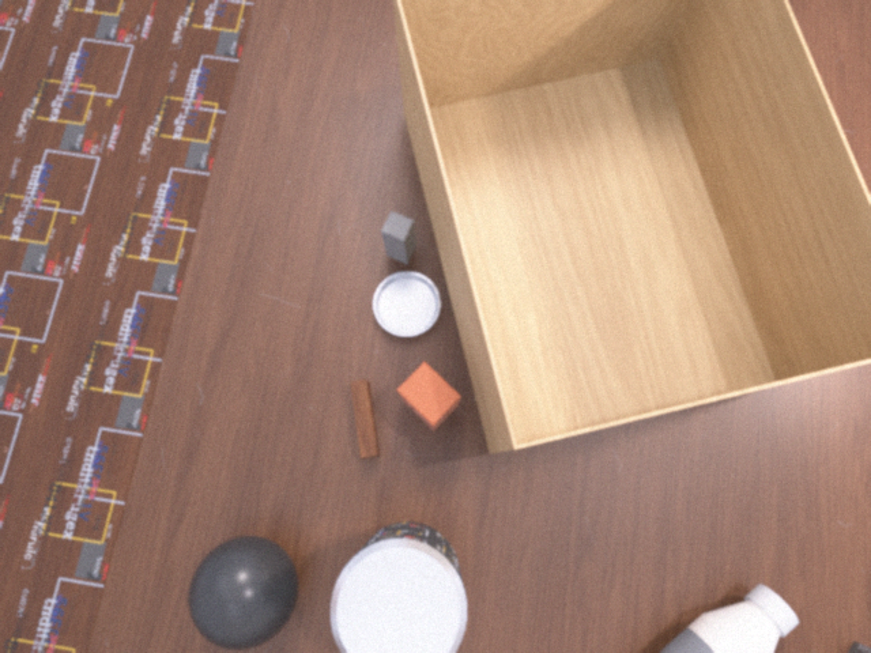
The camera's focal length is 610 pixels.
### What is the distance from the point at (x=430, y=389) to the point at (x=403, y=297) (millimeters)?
105

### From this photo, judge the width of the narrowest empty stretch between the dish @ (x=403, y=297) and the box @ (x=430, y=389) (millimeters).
31

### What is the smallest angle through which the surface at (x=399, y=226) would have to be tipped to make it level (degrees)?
1

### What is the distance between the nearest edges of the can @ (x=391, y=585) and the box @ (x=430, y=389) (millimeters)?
66

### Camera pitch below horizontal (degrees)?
77

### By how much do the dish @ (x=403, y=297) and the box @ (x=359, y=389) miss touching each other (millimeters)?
40

